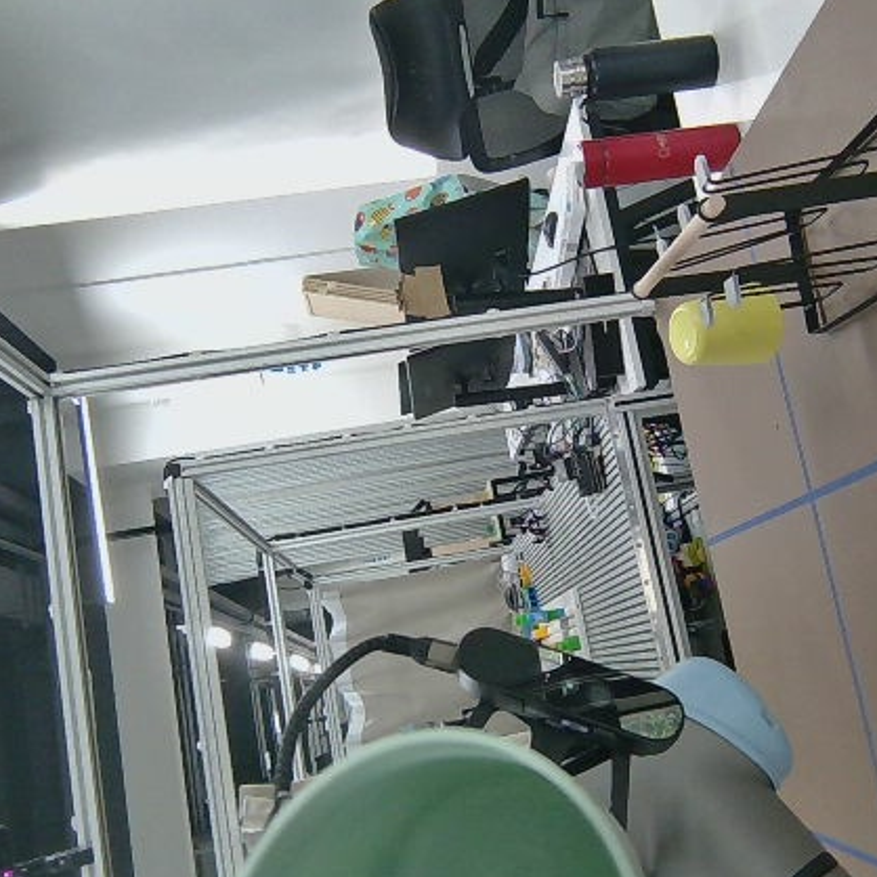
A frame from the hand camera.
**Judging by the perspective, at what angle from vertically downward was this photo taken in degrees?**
88°

